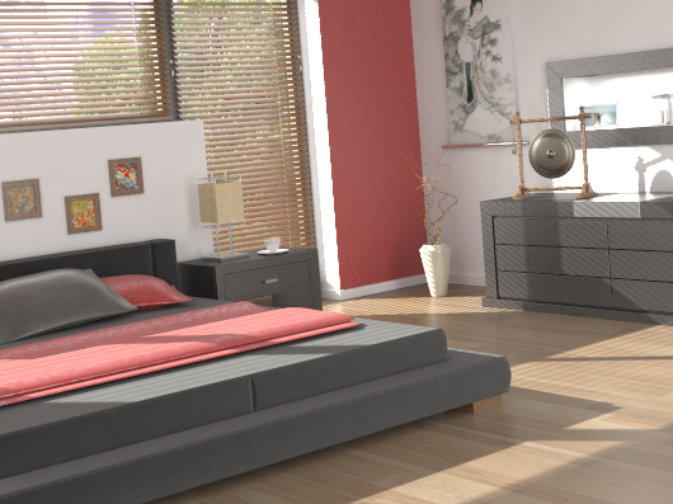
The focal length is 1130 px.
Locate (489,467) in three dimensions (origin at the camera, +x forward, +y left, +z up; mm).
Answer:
(3622, -477, -676)

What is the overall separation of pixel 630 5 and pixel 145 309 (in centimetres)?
313

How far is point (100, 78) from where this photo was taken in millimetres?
6201

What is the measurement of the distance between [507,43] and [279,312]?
2.99m

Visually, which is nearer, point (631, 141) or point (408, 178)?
point (631, 141)

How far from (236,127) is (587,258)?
89.1 inches

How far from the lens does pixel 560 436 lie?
3919mm

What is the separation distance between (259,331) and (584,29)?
3196mm

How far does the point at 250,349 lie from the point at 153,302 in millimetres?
1205

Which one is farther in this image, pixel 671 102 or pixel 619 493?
pixel 671 102

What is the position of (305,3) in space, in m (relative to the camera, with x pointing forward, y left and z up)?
(7.05, 0.20, 1.57)

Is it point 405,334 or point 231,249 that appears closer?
point 405,334

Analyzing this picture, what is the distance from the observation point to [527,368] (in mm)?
4939

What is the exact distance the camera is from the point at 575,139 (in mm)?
6599

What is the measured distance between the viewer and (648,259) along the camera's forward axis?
5.71m

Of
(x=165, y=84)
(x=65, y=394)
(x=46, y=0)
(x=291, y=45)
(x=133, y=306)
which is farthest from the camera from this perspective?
(x=291, y=45)

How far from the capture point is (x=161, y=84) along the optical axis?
644 centimetres

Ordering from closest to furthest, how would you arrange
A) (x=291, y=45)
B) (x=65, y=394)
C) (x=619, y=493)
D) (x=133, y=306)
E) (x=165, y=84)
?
(x=619, y=493) < (x=65, y=394) < (x=133, y=306) < (x=165, y=84) < (x=291, y=45)

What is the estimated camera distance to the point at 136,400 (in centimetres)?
350

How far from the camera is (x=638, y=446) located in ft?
12.3

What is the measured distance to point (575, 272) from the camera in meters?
6.05

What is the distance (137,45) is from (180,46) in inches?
11.2

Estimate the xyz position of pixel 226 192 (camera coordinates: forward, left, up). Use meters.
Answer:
(6.08, 0.60, 0.32)
